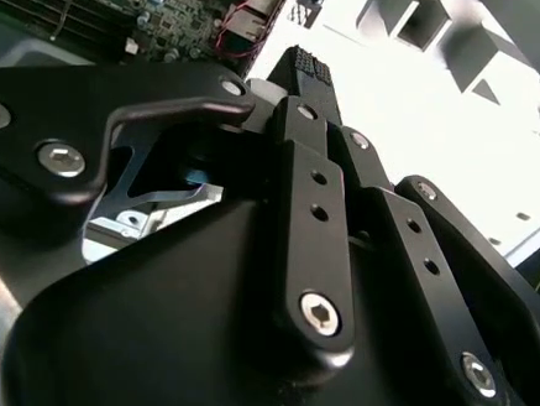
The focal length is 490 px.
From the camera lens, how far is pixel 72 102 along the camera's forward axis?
85 mm

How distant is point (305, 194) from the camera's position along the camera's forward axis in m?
0.092

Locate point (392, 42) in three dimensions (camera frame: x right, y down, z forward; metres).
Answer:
(0.091, -0.119, 0.359)

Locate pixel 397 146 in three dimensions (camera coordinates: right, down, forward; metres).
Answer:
(0.110, -0.049, 0.425)

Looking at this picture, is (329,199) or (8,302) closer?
(8,302)

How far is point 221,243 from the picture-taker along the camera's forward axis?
0.082 meters

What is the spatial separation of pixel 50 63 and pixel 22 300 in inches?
12.78

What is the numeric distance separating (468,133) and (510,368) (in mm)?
349

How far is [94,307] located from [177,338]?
0.037 ft

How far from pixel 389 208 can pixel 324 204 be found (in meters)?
0.020

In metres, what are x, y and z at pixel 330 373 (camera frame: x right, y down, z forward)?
(0.008, 0.023, 0.067)

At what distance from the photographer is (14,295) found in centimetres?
6.8

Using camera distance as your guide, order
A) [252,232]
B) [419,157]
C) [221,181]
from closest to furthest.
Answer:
[252,232]
[221,181]
[419,157]

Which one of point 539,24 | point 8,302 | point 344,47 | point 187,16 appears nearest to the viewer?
point 8,302

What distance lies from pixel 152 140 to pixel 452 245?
2.88 inches

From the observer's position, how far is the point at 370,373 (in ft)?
0.250

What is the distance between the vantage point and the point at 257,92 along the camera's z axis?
0.447 ft

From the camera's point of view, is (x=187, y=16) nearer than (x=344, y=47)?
Yes

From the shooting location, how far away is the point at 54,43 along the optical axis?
0.351 meters

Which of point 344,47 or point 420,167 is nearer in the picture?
point 344,47

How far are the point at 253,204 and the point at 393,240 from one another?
0.094 feet

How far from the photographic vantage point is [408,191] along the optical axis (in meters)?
0.127

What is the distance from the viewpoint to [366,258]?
0.327 ft
